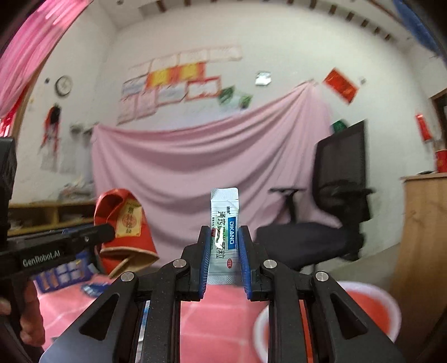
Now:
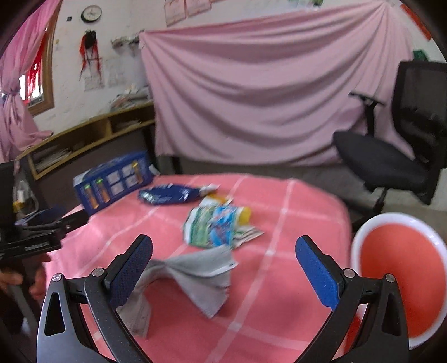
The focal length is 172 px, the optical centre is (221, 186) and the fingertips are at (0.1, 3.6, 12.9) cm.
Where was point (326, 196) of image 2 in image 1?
[236, 290]
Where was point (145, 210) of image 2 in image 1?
[86, 300]
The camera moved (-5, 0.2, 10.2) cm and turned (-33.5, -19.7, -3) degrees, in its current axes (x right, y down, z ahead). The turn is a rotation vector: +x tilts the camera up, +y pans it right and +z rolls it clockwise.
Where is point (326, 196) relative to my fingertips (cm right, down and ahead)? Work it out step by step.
Match in image 1: (236, 290)
Lens distortion: too large to triangulate
Depth by eye ≈ 28.9 cm
Right of the camera ≈ 20.4 cm
Down from the camera ≈ 2.1 cm
Offset = (right, down, depth) - fingertips = (20.4, 2.1, 28.9) - (0.1, 3.6, 12.9) = (20.3, -1.5, 16.0) cm
Would the fingertips close on that exact spot? no
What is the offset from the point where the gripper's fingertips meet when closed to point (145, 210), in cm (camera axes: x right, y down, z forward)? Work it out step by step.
Match in image 1: (86, 300)
Lens distortion: too large to triangulate
Depth by eye ≈ 29.1 cm
Right of the camera ≈ -13.9 cm
Down from the camera ≈ 4.5 cm
Offset = (right, down, depth) - fingertips = (-13.9, 4.5, 29.1) - (0.1, 3.6, 12.9) = (-14.0, 0.9, 16.2) cm
Would the fingertips close on that exact spot? no
